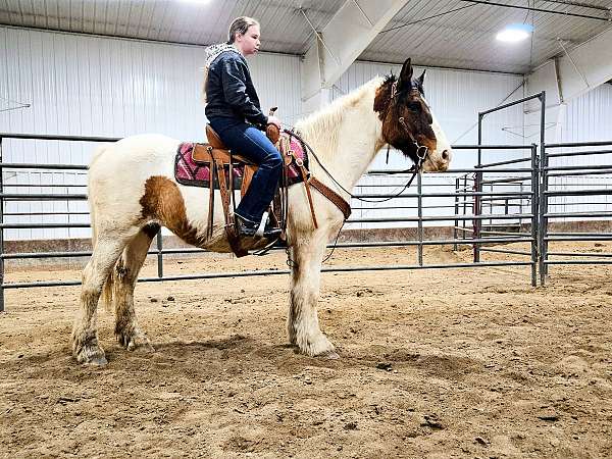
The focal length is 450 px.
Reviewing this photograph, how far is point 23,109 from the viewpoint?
10438 millimetres

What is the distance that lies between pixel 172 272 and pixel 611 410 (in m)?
6.50

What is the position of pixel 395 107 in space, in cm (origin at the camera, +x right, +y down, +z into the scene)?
(62, -85, 311)

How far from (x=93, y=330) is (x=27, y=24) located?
34.1 feet

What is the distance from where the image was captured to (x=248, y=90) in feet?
9.40

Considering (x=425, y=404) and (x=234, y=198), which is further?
(x=234, y=198)

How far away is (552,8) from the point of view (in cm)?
1106

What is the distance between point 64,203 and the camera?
10.5m

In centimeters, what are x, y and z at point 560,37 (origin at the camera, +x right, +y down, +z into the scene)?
(725, -548, 1271)

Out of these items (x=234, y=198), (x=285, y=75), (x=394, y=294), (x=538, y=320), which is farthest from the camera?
(x=285, y=75)

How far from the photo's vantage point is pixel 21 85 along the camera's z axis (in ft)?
34.0

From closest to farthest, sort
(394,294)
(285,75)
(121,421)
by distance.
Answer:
(121,421) < (394,294) < (285,75)

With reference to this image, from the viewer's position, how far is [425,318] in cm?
393

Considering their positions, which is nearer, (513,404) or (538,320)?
(513,404)

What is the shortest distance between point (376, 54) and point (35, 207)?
32.5ft

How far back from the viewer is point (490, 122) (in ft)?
49.0

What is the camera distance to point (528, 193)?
5594 mm

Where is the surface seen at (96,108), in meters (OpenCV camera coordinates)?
(-5.16, -2.98, 10.99)

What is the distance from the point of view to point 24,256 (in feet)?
14.3

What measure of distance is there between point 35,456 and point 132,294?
158cm

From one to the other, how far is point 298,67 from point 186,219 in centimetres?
1079

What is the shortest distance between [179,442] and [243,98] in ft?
6.23
